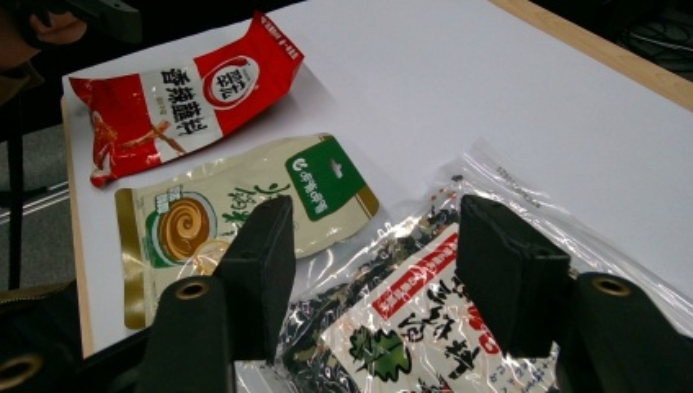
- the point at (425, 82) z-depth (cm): 36.4
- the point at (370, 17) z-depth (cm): 44.9
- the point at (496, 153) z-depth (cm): 30.2
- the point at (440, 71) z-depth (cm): 37.4
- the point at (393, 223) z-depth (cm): 26.2
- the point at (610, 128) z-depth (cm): 31.1
